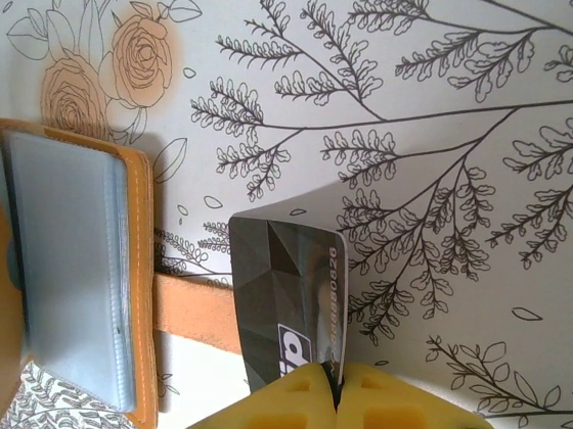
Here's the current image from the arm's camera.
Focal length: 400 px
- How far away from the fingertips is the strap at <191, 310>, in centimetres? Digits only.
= 5.9
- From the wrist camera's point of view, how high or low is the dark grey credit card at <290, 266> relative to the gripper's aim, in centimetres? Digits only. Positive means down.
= -2.2
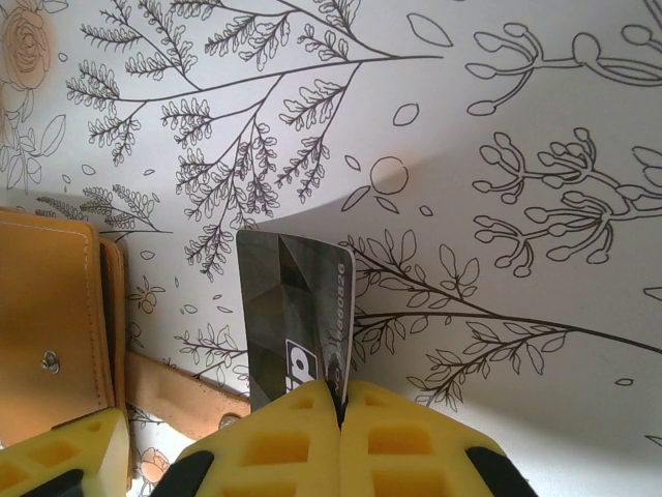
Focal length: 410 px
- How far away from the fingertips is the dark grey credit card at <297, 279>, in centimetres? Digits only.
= 3.0
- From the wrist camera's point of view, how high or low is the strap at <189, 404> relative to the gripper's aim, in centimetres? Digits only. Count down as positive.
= 3.6
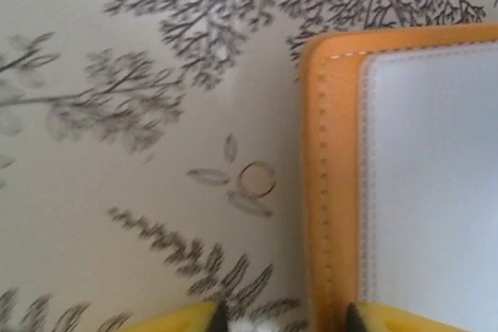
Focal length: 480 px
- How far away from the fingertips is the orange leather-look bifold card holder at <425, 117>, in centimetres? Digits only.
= 4.9
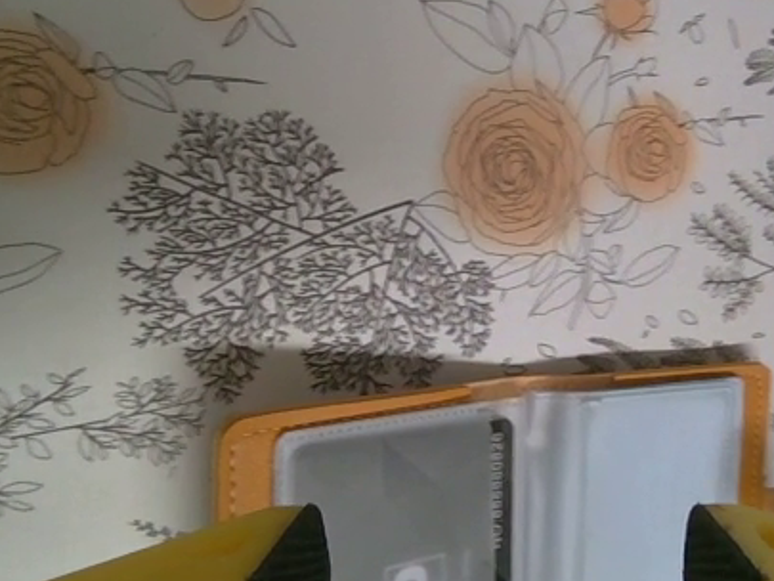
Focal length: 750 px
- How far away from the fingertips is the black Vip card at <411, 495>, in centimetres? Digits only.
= 7.3
